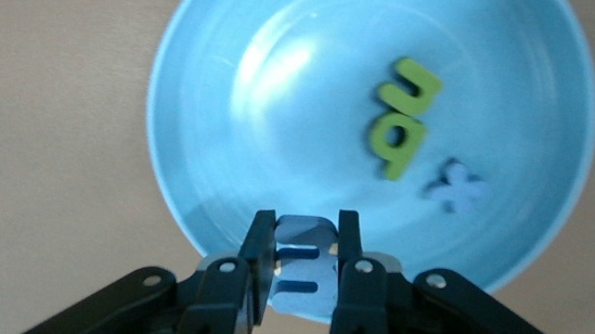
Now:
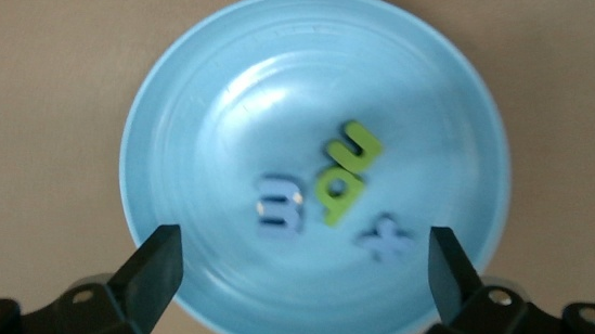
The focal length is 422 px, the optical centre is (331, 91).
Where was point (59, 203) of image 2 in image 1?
[94, 198]
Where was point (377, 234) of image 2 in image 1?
[447, 182]
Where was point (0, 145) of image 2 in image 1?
[21, 145]
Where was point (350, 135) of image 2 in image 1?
[403, 74]
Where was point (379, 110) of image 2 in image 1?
[432, 40]
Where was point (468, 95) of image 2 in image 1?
[538, 4]
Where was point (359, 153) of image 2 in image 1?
[416, 93]
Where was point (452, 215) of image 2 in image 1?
[530, 150]
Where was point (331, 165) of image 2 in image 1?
[385, 112]
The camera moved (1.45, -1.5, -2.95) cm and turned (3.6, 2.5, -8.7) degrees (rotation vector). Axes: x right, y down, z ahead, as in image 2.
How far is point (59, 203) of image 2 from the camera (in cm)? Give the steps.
Same point in image 1: (94, 198)
Lens distortion: small
Without the rotation = (94, 198) rotated by (-3.6, -2.5, 8.7) degrees = (49, 189)
Shift in y = 189 - 203 = -14 px
Pixels from centre = 189 - 91 = 98 px
Depth = (focal length * move down - pixels from centre * move ahead) / shift = (422 * (-1.5) - 98 * (-2.95)) / (-14) = (-633 - (-289.1)) / (-14) = -343.9 / (-14) = 24.6 cm
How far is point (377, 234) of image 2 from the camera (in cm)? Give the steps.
Same point in image 1: (447, 182)
Lens distortion: small
Without the rotation = (447, 182) rotated by (-3.6, -2.5, 8.7) degrees = (412, 224)
Shift in x = 412 - 377 = 35 px
Pixels from centre = 412 - 331 = 81 px
Depth = (focal length * move right - pixels from centre * move ahead) / shift = (422 * 1.45 - 81 * (-2.95)) / 35 = (611.9 - (-238.95)) / 35 = 850.85 / 35 = 24.3 cm
